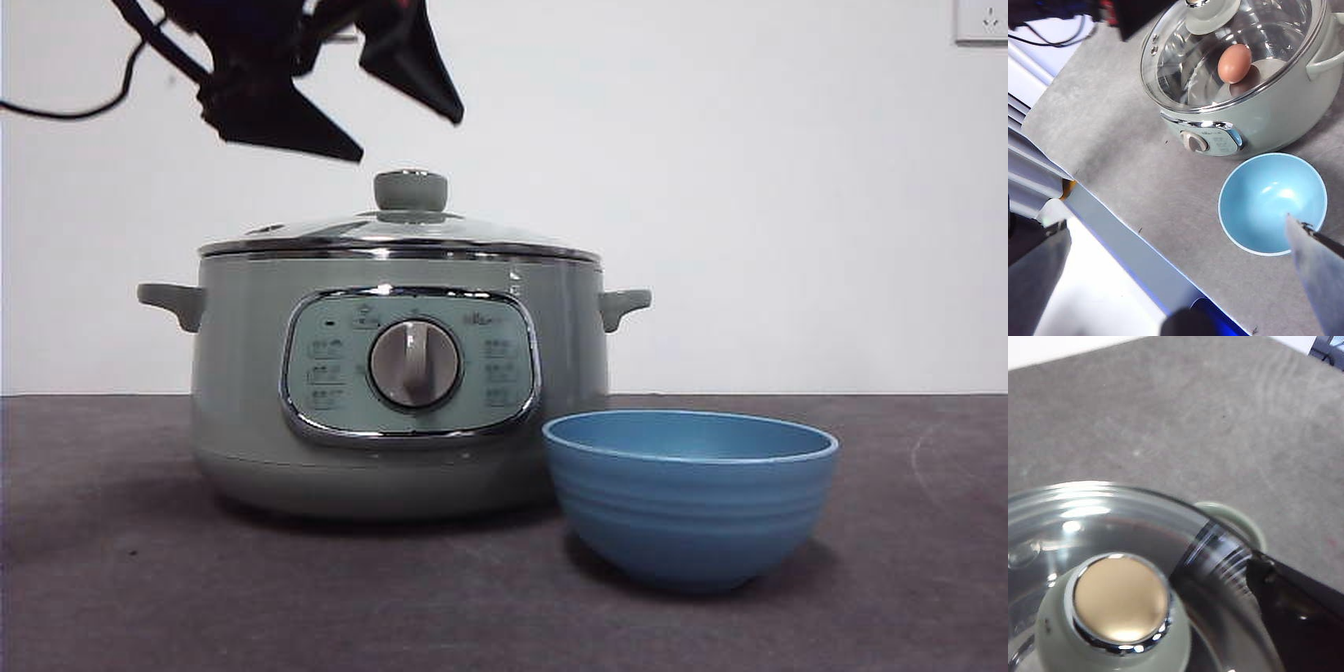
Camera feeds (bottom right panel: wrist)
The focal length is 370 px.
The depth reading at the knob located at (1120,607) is 15 cm.
